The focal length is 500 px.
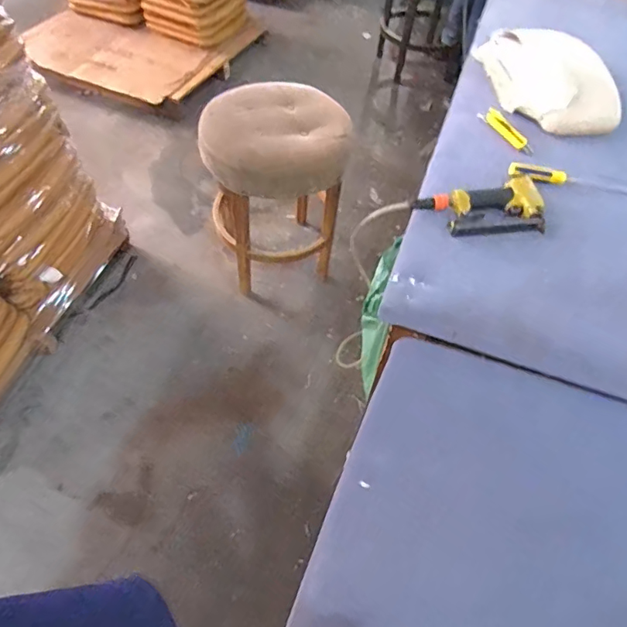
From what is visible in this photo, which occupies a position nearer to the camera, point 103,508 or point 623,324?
point 623,324

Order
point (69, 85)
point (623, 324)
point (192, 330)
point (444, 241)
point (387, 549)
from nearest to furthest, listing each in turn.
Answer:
point (387, 549)
point (623, 324)
point (444, 241)
point (192, 330)
point (69, 85)

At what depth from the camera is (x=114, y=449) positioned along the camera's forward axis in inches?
58.75

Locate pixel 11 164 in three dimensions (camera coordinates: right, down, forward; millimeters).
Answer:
(-786, -388, 1297)

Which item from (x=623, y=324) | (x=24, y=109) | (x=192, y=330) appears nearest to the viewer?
(x=623, y=324)

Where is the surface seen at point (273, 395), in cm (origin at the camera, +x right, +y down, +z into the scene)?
(-12.7, 26.3, 158.8)

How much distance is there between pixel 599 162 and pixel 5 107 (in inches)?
55.92

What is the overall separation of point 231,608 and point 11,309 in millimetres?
1022

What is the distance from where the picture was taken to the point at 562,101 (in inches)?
46.11

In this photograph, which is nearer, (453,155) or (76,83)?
(453,155)

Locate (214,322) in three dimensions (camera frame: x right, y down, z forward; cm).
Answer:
(-34.3, 3.1, 172.0)

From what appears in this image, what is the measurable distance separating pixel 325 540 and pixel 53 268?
1259mm

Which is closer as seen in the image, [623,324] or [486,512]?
[486,512]

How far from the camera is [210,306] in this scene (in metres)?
1.75

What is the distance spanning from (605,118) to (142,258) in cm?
151.0

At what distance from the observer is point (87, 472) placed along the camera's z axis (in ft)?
4.72

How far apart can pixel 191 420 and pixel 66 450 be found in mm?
367

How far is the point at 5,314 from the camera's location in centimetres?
142.3

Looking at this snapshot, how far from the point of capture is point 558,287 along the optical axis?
84.9 cm

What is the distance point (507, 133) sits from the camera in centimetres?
114.9

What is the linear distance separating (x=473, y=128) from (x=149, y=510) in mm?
1282

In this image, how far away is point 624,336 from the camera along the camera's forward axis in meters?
0.78

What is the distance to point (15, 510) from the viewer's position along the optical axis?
1.35 m
